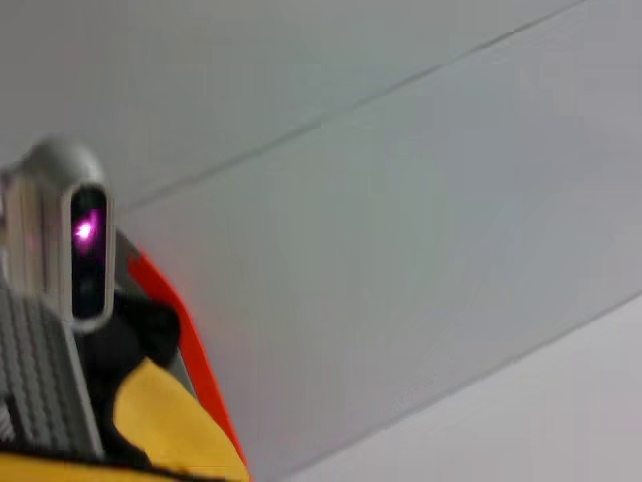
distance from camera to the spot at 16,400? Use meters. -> 0.391 meters
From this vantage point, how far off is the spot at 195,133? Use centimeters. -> 62.4 centimeters
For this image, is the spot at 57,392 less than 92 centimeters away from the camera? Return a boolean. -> true
